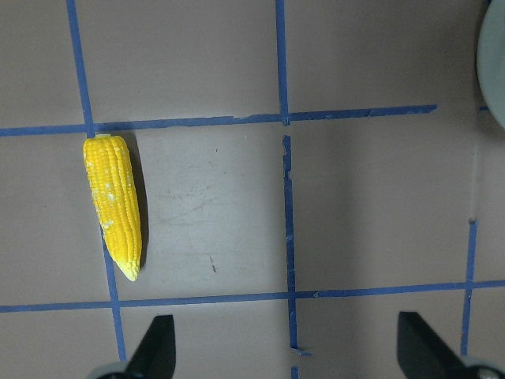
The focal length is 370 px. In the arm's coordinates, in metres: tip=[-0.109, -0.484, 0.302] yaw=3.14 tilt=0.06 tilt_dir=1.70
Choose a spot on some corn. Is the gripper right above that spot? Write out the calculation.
Corn: at (106, 153)
Where the gripper would land: (263, 193)
Error right in the picture ≈ -0.177 m
Error up in the picture ≈ 0.059 m
Picture right, in the arm's axes = (cos(yaw), sin(yaw)) = (cos(3.14), sin(3.14)) = (-1.000, 0.002)
Picture up, in the arm's axes = (-sin(yaw), cos(yaw)) = (-0.002, -1.000)
Move = error right × picture right + error up × picture up = -0.177 × (-1.000, 0.002) + 0.059 × (-0.002, -1.000) = (0.177, -0.059) m
Target = tip + move = (-0.109, -0.484) + (0.177, -0.059) = (0.068, -0.543) m
Length of the move = √(0.177² + (-0.059)²) = 0.187 m
Lined up (within 0.02 m)? 0.187 ≥ 0.02, so no
